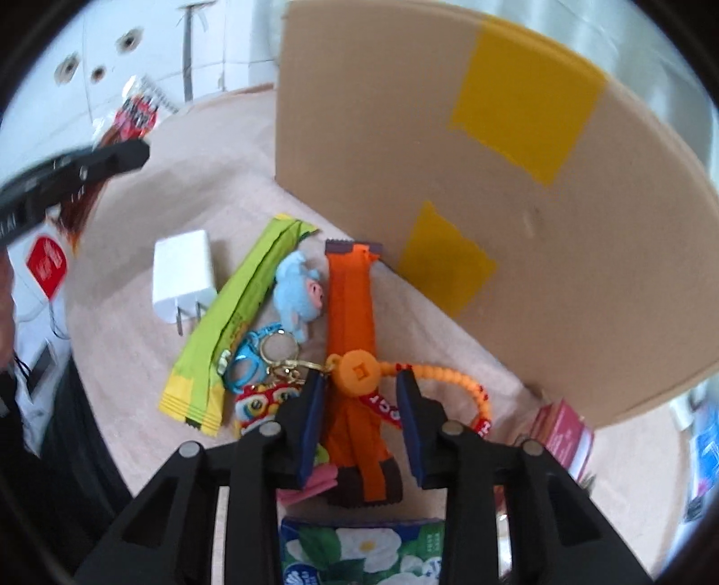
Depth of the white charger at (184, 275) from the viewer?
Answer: Approx. 13.6 centimeters
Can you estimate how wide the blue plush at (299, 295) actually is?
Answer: Approx. 2.9 centimeters
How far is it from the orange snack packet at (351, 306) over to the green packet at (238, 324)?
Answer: Approx. 6.3 centimeters
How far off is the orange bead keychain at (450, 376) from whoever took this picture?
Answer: Approx. 14.0 centimeters
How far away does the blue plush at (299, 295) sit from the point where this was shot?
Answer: Approx. 14.9 centimeters
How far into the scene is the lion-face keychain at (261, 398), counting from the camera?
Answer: Approx. 11.7 centimeters
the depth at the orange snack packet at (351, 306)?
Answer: Approx. 15.2 centimeters
